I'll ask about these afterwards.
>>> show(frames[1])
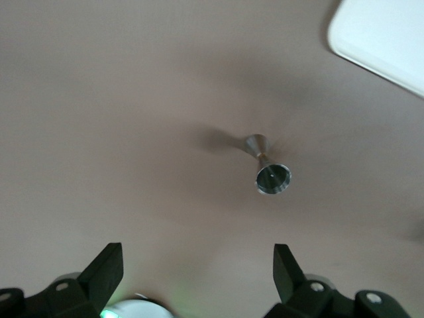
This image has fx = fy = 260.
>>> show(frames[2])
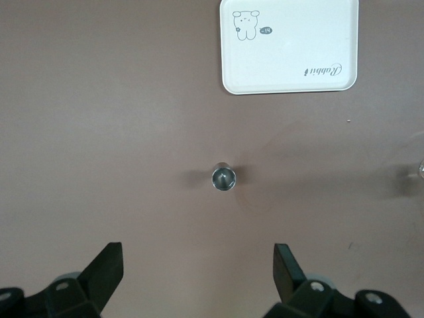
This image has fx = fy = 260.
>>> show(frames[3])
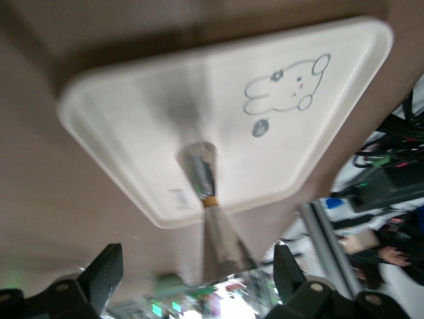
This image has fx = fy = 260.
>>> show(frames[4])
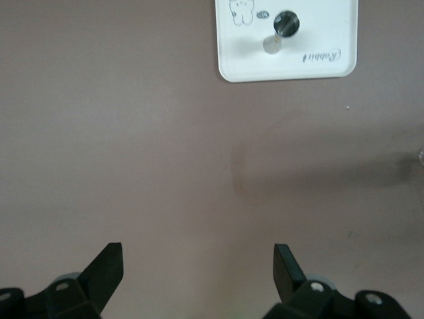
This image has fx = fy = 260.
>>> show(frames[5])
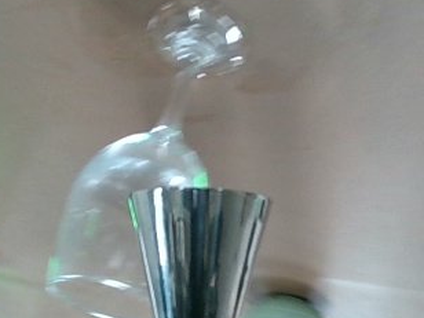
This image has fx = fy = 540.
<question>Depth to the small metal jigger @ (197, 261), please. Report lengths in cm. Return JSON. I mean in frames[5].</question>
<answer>{"answer_cm": 13.8}</answer>
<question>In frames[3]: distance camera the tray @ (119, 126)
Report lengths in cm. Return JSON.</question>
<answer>{"answer_cm": 19.2}</answer>
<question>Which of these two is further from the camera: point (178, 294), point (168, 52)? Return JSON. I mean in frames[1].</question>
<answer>{"answer": "point (178, 294)"}</answer>
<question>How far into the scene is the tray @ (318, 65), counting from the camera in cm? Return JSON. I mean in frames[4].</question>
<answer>{"answer_cm": 57.7}</answer>
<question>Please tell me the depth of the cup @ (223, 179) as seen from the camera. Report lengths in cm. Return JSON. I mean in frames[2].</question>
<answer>{"answer_cm": 50.8}</answer>
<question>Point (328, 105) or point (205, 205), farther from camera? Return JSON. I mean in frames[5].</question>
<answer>{"answer": "point (328, 105)"}</answer>
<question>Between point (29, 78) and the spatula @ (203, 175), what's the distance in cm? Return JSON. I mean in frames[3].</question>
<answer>{"answer_cm": 14.5}</answer>
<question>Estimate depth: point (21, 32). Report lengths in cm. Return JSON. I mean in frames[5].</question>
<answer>{"answer_cm": 41.6}</answer>
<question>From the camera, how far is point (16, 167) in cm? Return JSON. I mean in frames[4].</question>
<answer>{"answer_cm": 60.0}</answer>
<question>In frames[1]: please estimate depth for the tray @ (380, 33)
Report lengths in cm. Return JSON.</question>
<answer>{"answer_cm": 36.5}</answer>
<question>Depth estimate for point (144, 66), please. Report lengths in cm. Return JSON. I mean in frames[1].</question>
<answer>{"answer_cm": 37.0}</answer>
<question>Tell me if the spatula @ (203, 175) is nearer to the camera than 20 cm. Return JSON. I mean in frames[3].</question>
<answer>{"answer": false}</answer>
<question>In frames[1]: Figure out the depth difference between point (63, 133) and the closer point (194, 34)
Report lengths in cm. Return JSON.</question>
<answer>{"answer_cm": 5.7}</answer>
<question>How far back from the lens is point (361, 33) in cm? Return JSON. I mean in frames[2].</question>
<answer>{"answer_cm": 58.0}</answer>
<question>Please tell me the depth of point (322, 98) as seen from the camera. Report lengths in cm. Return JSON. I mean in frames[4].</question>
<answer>{"answer_cm": 58.9}</answer>
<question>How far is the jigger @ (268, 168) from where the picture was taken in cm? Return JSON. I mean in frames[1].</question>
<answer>{"answer_cm": 34.0}</answer>
